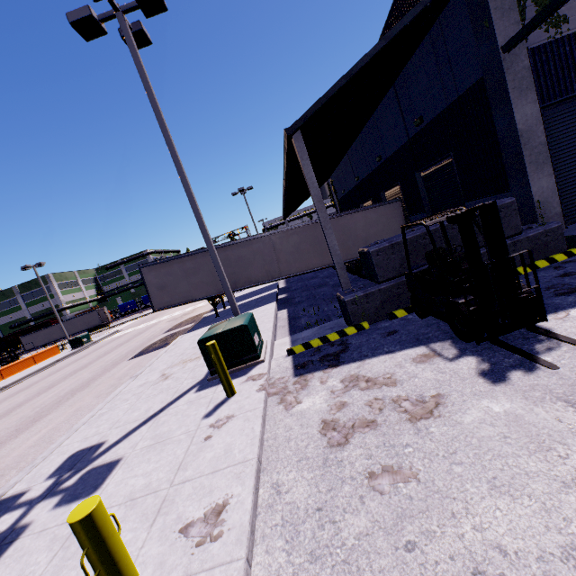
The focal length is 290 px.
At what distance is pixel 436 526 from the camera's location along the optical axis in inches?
95.4

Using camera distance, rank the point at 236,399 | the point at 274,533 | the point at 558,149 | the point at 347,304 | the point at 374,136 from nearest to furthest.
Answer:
the point at 274,533 < the point at 236,399 < the point at 347,304 < the point at 558,149 < the point at 374,136

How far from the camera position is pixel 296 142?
313 inches

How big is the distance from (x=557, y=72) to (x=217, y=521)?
12547mm

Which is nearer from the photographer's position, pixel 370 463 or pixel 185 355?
pixel 370 463

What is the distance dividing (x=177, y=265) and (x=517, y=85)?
15.7 metres

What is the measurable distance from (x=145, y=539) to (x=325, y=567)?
2.07 meters

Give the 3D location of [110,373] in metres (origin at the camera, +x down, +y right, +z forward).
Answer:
(3.99, -8.26, 13.38)

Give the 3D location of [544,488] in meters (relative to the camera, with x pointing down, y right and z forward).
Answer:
(1.68, 2.16, 2.42)

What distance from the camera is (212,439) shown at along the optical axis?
4.61 m

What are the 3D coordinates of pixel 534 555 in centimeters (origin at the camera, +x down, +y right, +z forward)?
(189, 174, 203)

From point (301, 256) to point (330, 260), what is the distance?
1676mm

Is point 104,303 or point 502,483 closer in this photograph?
point 502,483

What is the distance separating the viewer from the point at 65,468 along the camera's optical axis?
5.40m

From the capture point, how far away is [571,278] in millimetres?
6031

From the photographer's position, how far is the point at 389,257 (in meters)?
7.41

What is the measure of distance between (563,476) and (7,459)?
11378 mm

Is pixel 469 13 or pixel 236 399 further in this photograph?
pixel 469 13

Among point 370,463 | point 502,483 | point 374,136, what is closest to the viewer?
point 502,483

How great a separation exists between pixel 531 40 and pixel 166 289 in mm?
17463

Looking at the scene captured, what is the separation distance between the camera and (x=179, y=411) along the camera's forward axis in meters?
6.07

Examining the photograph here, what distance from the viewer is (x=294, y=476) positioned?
11.4 feet

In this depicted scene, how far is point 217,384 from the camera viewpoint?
6785 mm
